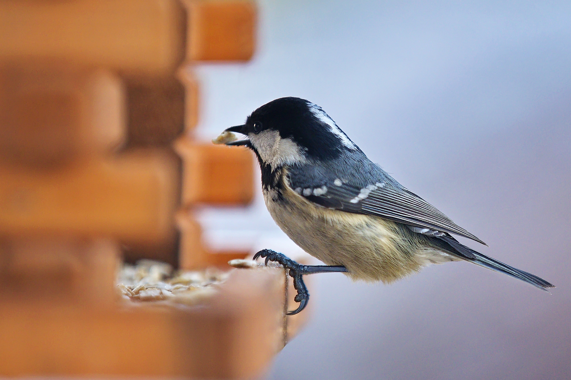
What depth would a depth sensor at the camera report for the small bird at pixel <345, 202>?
0.212 m
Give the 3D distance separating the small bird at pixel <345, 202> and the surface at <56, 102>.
0.111 m
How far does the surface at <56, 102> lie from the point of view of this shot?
0.116 m
